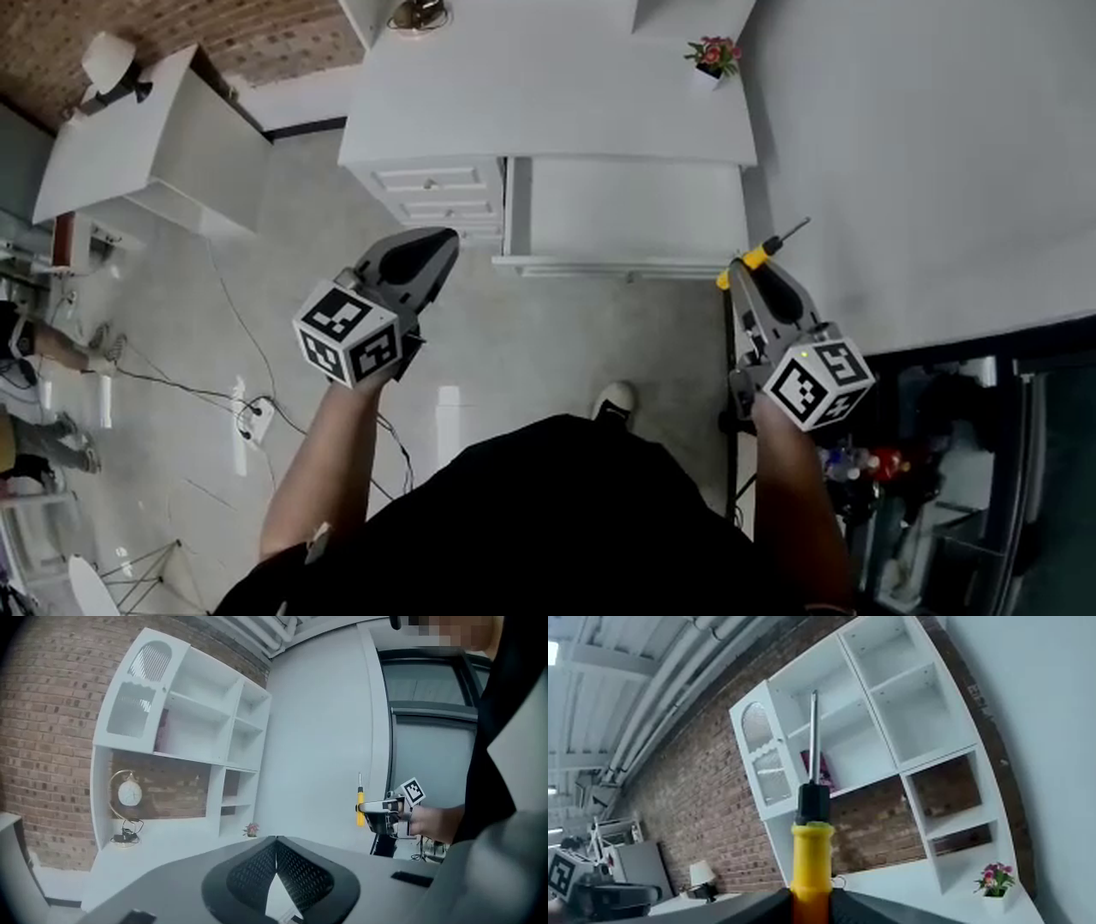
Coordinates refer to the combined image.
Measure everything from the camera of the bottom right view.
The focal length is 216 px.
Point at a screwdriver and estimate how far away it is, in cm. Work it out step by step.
Position in the image: (808, 904)
Opposite edges: (794, 847), (830, 848)
Apparent span = √((830 - 794)² + (848 - 847)²) = 36 px
Actual span ≈ 1.7 cm
Distance = focal length × actual span / apparent span = 216 × 1.7 / 36 = 10.2 cm
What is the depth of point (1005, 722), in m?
0.720
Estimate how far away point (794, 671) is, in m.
1.009
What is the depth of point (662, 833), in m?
2.414
